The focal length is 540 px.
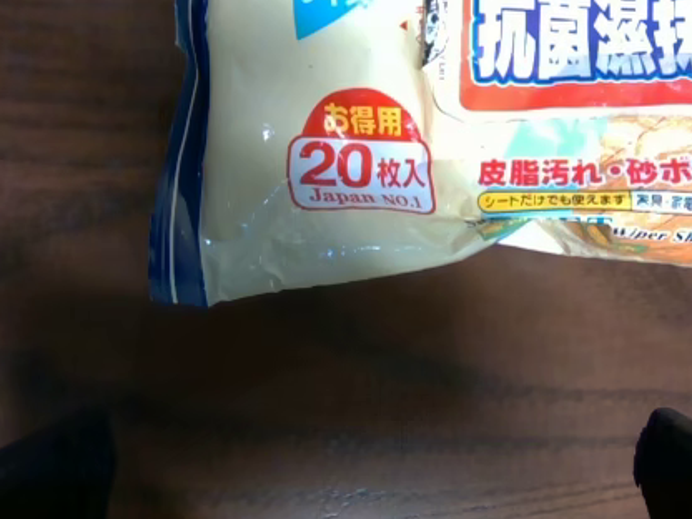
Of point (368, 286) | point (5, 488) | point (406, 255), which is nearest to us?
point (5, 488)

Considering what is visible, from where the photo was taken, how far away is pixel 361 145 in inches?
4.96

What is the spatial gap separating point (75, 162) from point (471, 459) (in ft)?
0.431

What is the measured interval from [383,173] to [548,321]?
0.071 m

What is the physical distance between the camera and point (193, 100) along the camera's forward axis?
119 millimetres

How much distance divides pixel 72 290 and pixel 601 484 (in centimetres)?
15.3

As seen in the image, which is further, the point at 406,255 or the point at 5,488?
the point at 406,255

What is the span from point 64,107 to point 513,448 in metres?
0.152

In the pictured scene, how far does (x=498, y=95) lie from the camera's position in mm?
130

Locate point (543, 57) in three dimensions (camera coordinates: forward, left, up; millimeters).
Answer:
(129, -49, 50)

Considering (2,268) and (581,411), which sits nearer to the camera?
(2,268)

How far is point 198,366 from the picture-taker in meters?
0.139

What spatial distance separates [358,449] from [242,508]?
3.2 centimetres

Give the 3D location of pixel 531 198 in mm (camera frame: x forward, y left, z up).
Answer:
(129, -45, 15)

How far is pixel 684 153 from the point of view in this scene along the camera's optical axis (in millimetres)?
124

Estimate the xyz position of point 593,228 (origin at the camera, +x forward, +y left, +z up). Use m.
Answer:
(0.133, -0.062, 0.008)

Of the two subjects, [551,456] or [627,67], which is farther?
[551,456]

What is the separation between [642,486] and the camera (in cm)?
9.3

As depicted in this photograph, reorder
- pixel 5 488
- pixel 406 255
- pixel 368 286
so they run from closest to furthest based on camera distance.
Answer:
pixel 5 488 < pixel 406 255 < pixel 368 286

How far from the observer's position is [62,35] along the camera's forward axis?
146 mm

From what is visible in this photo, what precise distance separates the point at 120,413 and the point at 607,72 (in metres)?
0.145

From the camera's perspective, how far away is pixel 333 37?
0.416 feet

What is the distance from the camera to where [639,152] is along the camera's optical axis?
0.411ft
